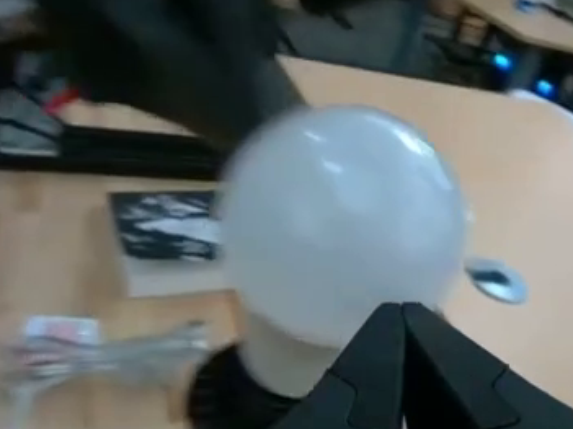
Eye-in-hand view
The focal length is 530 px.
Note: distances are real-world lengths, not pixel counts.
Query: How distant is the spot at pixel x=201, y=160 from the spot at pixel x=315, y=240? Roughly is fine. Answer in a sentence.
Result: The 3D distance between the spot at pixel x=315, y=240 and the spot at pixel x=201, y=160 comes to 530 mm.
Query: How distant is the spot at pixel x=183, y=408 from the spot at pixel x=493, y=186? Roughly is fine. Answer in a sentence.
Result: The 3D distance between the spot at pixel x=493, y=186 and the spot at pixel x=183, y=408 comes to 597 mm.
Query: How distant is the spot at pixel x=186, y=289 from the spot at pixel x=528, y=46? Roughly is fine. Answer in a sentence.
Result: The 3D distance between the spot at pixel x=528, y=46 and the spot at pixel x=186, y=289 comes to 2411 mm.
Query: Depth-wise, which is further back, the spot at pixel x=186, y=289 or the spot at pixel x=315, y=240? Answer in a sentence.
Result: Given the spot at pixel x=186, y=289 and the spot at pixel x=315, y=240, the farther one from the lens is the spot at pixel x=186, y=289.
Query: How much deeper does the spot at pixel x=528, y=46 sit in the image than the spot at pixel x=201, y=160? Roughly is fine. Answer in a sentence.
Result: In this image, the spot at pixel x=528, y=46 is behind the spot at pixel x=201, y=160 by roughly 1739 mm.
